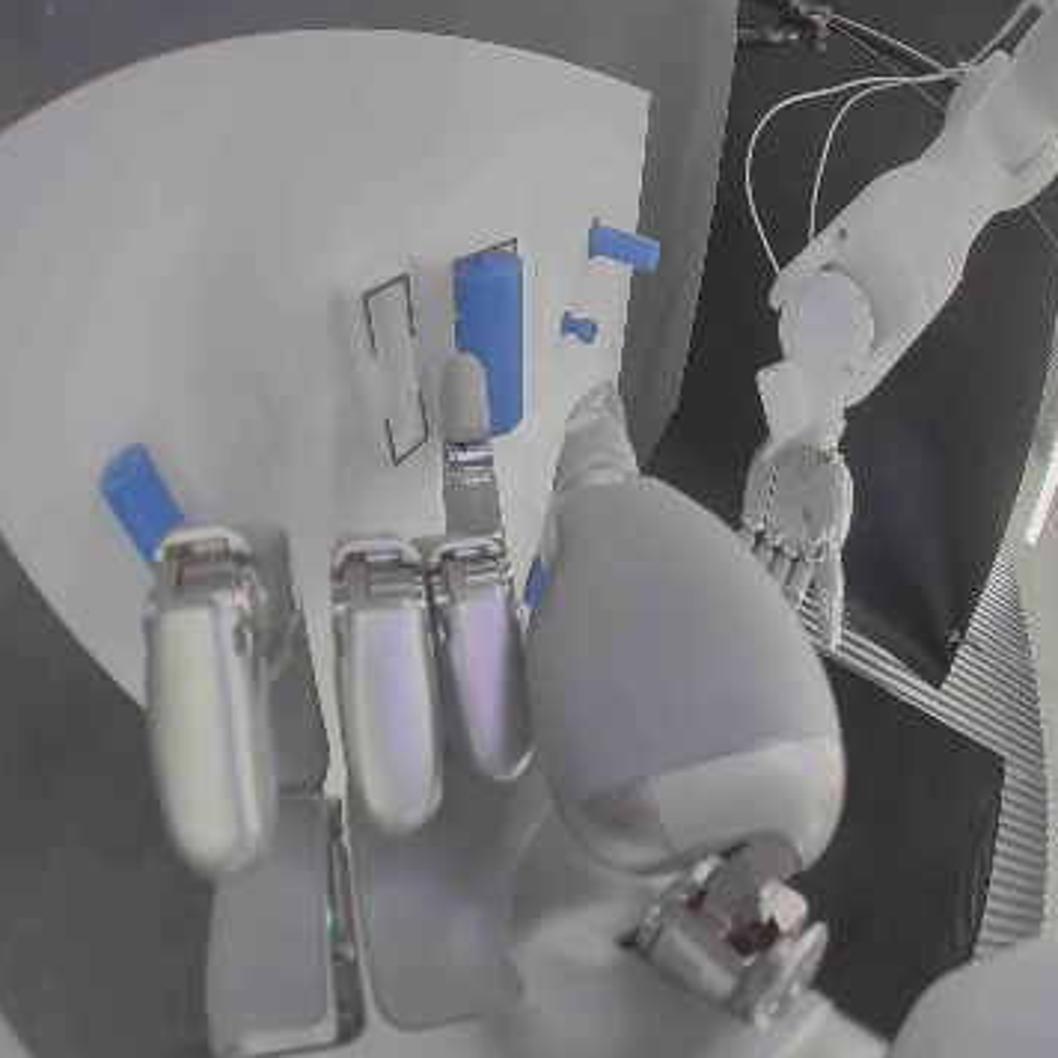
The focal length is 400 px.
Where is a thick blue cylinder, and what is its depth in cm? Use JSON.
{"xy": [488, 283], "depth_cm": 14.1}
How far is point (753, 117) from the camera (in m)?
0.579
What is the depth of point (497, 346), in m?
0.153
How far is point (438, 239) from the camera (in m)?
0.140
